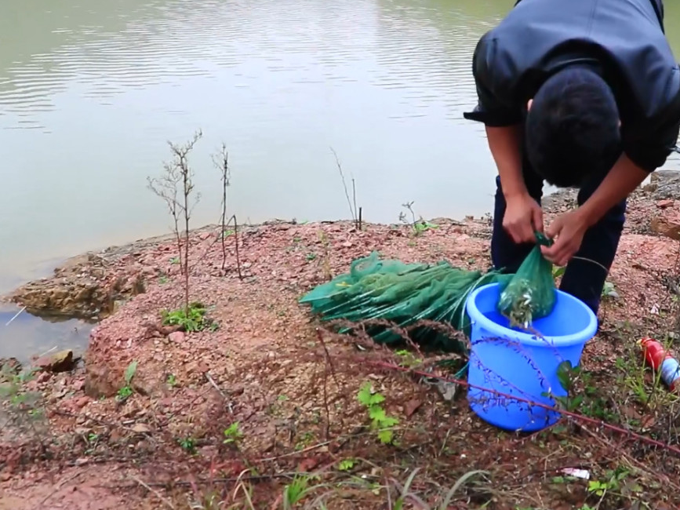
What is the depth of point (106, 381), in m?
2.475
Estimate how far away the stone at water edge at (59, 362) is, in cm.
288.9
